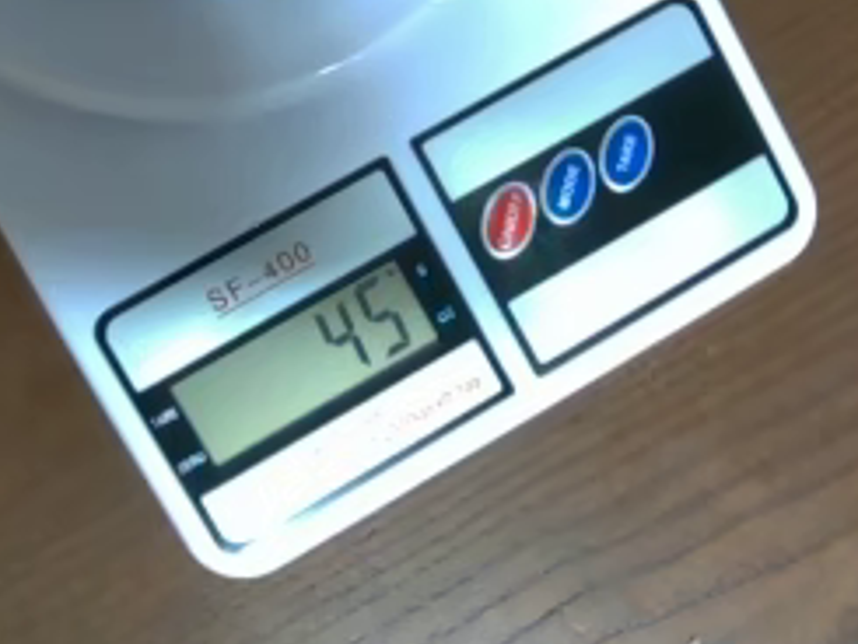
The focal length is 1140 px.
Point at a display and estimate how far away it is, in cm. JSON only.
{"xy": [358, 330], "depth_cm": 23.1}
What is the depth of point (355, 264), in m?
0.23
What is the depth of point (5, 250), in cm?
24.3
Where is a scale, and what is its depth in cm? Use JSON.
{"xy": [383, 176], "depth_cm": 23.0}
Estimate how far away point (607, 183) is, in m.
0.24
